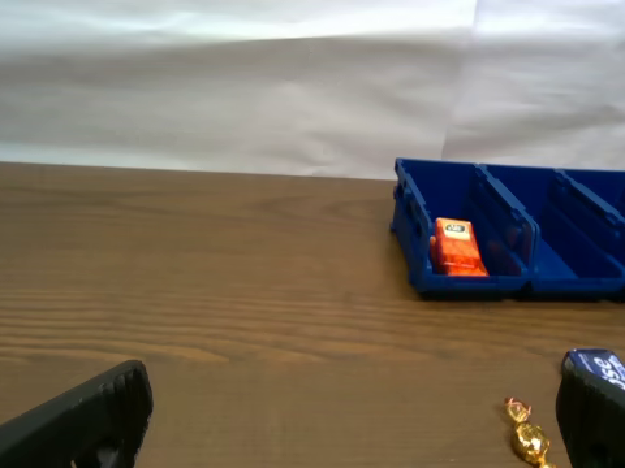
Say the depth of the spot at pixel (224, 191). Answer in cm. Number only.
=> 56.9
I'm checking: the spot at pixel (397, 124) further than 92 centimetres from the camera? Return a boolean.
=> false
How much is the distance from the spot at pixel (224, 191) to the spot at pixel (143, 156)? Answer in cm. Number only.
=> 14.2
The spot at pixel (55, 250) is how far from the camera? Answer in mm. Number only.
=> 437
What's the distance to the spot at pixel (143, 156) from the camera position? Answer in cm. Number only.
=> 61.6
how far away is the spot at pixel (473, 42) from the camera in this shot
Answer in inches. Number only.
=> 20.6
